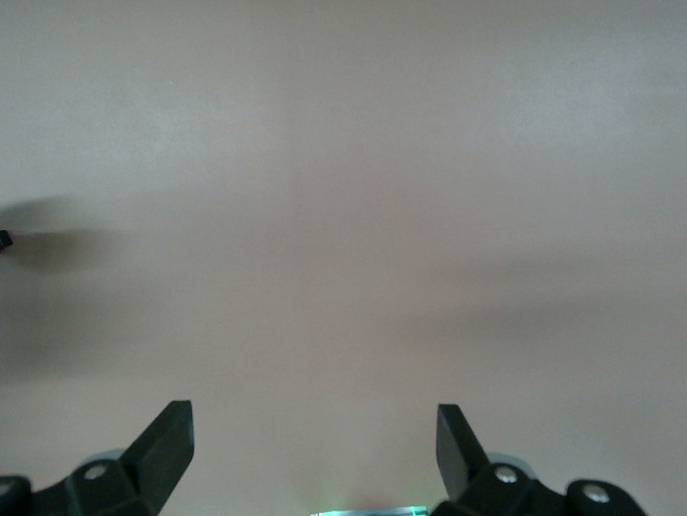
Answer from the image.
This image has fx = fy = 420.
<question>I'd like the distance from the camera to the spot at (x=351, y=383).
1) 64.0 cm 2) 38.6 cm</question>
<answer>1</answer>
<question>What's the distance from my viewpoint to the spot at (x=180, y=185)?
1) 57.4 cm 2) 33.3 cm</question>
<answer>1</answer>
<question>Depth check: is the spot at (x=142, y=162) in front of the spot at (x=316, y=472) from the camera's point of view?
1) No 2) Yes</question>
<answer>2</answer>
